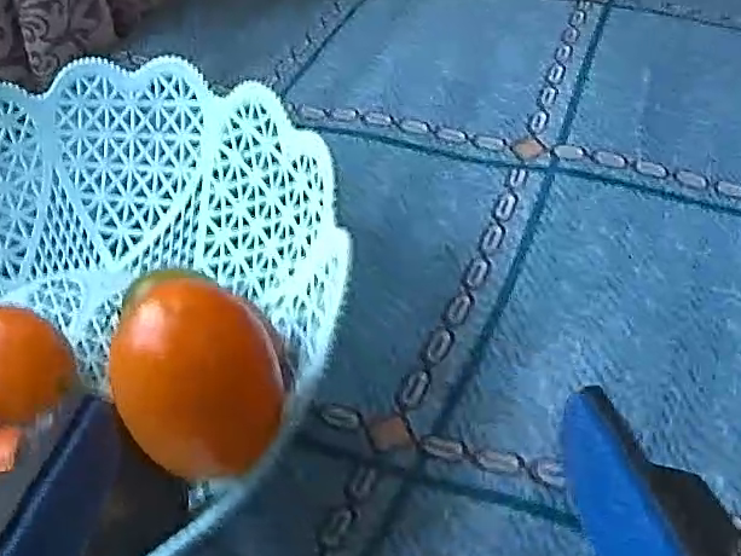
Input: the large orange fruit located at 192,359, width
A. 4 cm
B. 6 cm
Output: A.
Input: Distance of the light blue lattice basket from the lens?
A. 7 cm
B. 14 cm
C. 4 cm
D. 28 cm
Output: D.
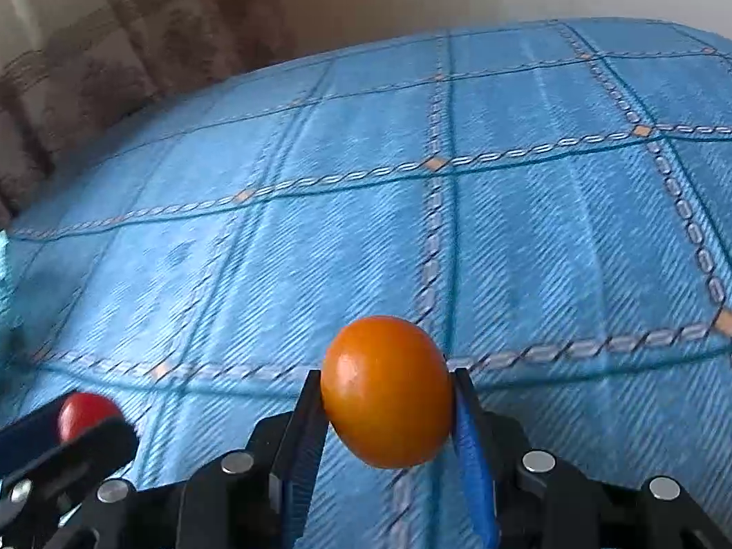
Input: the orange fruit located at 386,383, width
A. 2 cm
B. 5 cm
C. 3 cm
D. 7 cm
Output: C.
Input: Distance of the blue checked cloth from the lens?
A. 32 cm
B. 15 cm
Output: B.
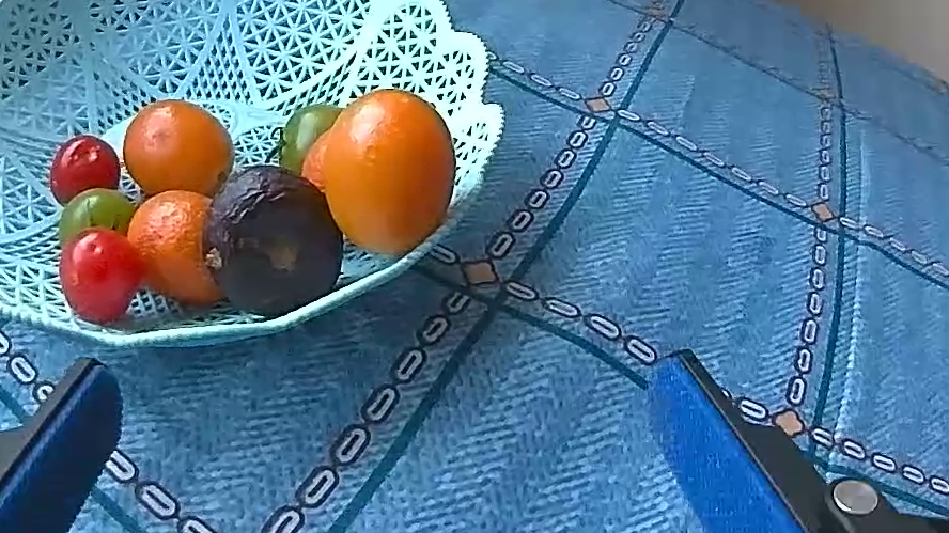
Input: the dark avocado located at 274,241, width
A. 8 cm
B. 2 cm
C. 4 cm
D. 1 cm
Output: C.
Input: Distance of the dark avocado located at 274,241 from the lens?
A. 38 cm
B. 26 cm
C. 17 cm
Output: C.
